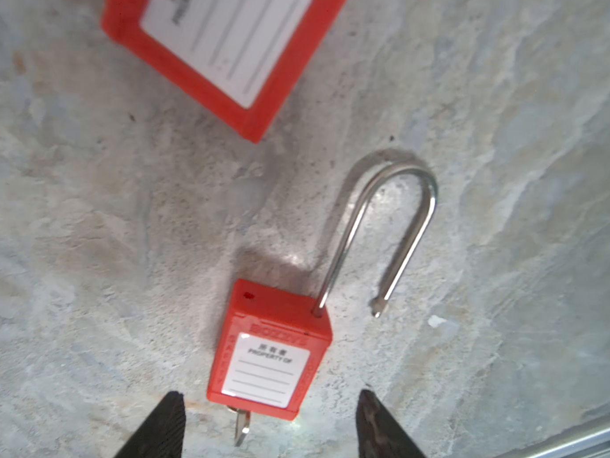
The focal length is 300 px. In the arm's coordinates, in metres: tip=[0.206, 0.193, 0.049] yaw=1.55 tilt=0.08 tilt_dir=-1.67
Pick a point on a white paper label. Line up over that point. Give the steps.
White paper label: pixel (230, 2)
Going straight down, the gripper lands at: (264, 358)
Error right in the picture ≈ -0.007 m
Error up in the picture ≈ 0.102 m
Picture right, in the arm's axes = (cos(yaw), sin(yaw)) = (cos(1.55), sin(1.55)) = (0.021, 1.000)
Picture up, in the arm's axes = (-sin(yaw), cos(yaw)) = (-1.000, 0.021)
Move = error right × picture right + error up × picture up = -0.007 × (0.021, 1.000) + 0.102 × (-1.000, 0.021) = (-0.102, -0.005) m
New position = tip + move = (0.206, 0.193) + (-0.102, -0.005) = (0.104, 0.188) m
Length of the move = √((-0.102)² + (-0.005)²) = 0.102 m
Lined up before the move (within 0.02 m)? 0.102 ≥ 0.02, so no
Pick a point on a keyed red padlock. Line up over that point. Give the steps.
Keyed red padlock: pixel (276, 326)
Going straight down, the gripper lands at: (264, 358)
Error right in the picture ≈ 0.005 m
Error up in the picture ≈ 0.014 m
Picture right, in the arm's axes = (cos(yaw), sin(yaw)) = (cos(1.55), sin(1.55)) = (0.021, 1.000)
Picture up, in the arm's axes = (-sin(yaw), cos(yaw)) = (-1.000, 0.021)
Move = error right × picture right + error up × picture up = 0.005 × (0.021, 1.000) + 0.014 × (-1.000, 0.021) = (-0.014, 0.005) m
New position = tip + move = (0.206, 0.193) + (-0.014, 0.005) = (0.192, 0.198) m
Length of the move = √((-0.014)² + 0.005²) = 0.015 m
Lined up before the move (within 0.02 m)? 0.015 < 0.02, so yes
